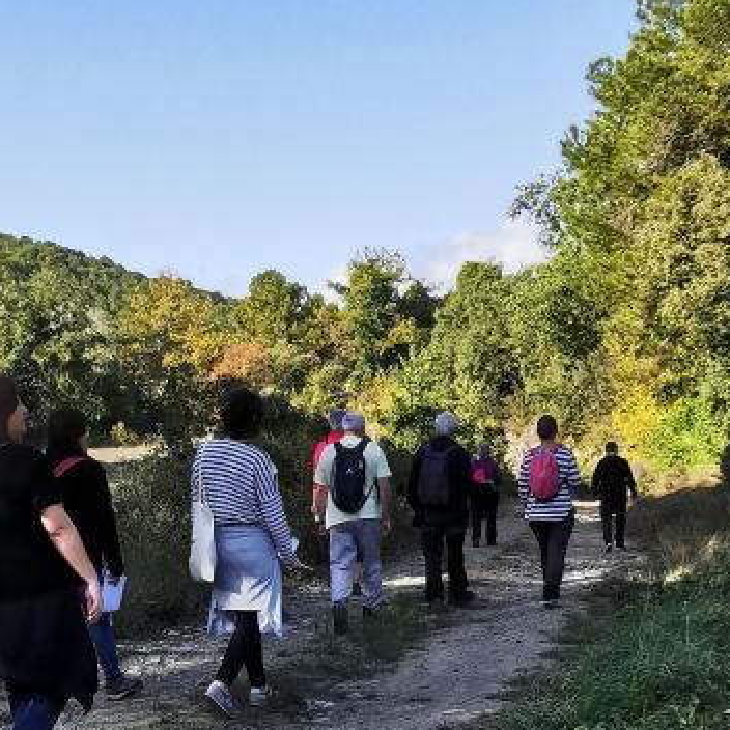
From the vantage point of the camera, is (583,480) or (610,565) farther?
(583,480)

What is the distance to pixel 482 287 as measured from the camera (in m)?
60.8

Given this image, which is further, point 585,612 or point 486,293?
point 486,293

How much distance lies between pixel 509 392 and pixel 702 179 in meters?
21.6

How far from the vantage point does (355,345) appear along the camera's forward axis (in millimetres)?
72590

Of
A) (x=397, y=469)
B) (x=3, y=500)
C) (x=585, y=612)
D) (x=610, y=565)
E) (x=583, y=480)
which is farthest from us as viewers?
(x=583, y=480)

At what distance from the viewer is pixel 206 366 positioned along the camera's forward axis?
176ft

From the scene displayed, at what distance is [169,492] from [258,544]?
5570 millimetres

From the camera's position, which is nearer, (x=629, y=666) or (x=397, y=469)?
(x=629, y=666)

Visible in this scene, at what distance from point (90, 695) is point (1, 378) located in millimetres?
1434

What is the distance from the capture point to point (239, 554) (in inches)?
258

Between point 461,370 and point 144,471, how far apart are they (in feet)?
121

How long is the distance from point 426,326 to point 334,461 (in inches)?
2654

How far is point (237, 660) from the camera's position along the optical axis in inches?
262

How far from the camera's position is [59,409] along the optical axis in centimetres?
678

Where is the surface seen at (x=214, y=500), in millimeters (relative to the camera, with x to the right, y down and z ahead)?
(-877, 759, 6533)

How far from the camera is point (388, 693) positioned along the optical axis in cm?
737

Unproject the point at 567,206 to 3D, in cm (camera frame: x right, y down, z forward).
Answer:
(601, -479, 3298)

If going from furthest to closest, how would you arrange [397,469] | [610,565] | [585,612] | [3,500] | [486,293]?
[486,293] → [397,469] → [610,565] → [585,612] → [3,500]

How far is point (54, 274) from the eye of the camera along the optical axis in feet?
225

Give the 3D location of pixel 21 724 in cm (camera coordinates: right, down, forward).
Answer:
(-144, 148, 484)

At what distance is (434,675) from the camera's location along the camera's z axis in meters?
7.84

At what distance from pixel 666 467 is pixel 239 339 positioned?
1247 inches
